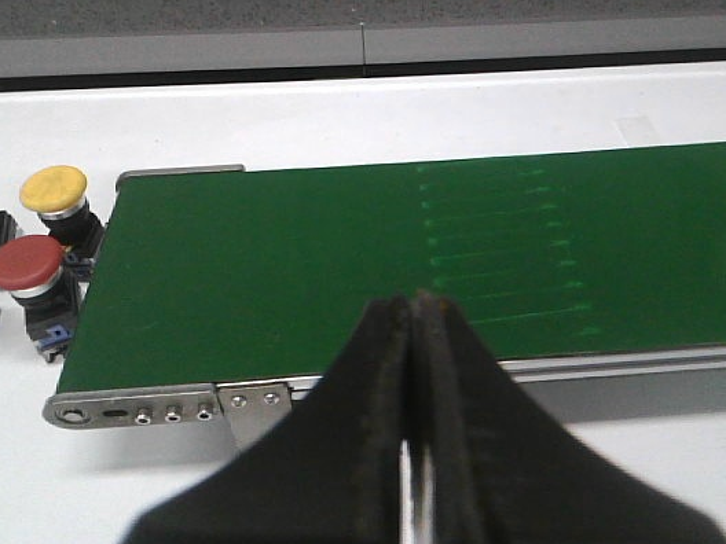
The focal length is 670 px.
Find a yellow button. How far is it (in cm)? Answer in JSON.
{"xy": [54, 190], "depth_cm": 40.9}
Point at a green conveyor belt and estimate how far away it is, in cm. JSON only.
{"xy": [234, 276], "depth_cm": 37.0}
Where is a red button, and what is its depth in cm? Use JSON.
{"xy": [26, 263], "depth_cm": 36.8}
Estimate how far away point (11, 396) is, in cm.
39.3
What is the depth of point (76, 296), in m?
0.40
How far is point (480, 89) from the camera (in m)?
0.60
